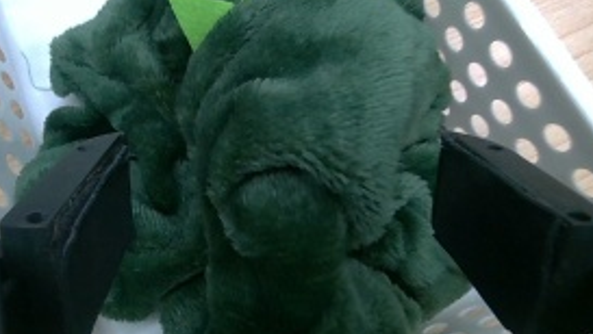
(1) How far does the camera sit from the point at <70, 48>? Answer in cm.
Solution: 16.4 cm
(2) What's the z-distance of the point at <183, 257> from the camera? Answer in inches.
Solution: 5.7 in
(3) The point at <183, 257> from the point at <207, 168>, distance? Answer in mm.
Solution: 52 mm
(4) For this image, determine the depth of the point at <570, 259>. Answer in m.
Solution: 0.074 m
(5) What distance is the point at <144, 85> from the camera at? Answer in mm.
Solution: 157 mm
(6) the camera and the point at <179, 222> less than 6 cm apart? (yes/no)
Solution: no
